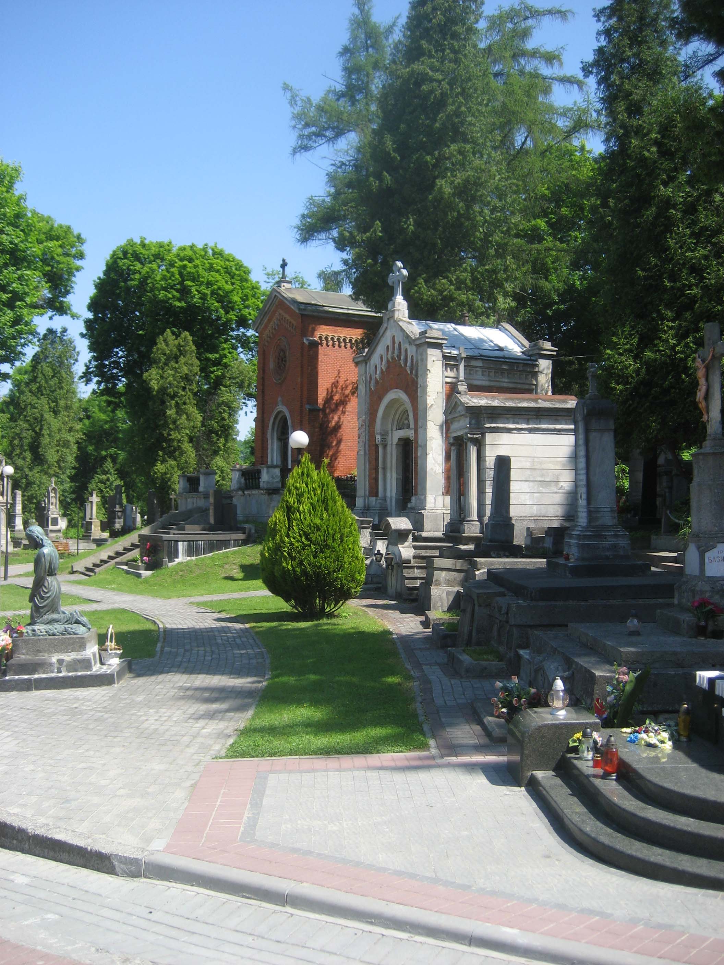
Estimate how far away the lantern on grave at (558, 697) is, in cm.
625.0
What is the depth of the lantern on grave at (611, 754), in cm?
549.6
